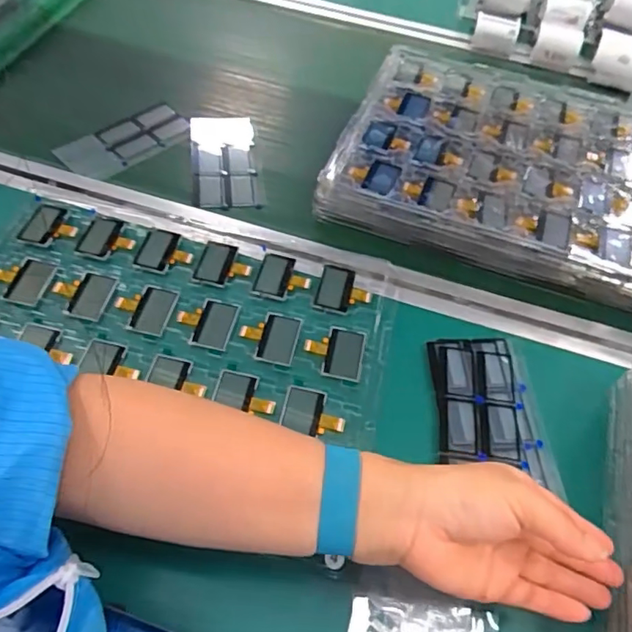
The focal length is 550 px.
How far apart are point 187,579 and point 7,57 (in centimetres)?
64.4

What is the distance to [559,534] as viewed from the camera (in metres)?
0.29

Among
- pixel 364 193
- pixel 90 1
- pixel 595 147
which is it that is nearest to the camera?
pixel 364 193

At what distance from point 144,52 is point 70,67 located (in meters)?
0.09

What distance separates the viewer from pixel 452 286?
0.51 m

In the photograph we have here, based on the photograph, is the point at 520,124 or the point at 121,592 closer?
the point at 121,592

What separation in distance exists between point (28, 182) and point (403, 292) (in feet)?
1.27

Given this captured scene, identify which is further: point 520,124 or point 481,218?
point 520,124

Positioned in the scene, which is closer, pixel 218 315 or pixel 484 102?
pixel 218 315

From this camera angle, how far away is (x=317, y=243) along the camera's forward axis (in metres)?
0.52

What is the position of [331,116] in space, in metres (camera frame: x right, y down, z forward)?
(0.018, -0.234, 0.641)

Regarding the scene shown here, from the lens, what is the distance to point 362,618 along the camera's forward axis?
0.35m

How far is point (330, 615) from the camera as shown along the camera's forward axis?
0.35 meters

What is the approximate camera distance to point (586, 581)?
331mm

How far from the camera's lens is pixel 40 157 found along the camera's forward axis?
1.866ft

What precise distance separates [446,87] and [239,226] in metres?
0.30

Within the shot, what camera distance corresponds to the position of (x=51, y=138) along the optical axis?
58.6 cm

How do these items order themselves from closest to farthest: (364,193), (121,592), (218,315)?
(121,592)
(218,315)
(364,193)

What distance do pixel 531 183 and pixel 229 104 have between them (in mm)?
352

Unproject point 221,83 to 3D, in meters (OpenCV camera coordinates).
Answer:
(-0.113, -0.280, 0.657)

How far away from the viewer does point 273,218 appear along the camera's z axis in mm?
535

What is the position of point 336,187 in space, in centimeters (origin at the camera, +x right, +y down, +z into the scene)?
(2.0, -12.3, 52.0)

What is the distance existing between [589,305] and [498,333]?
0.10 meters
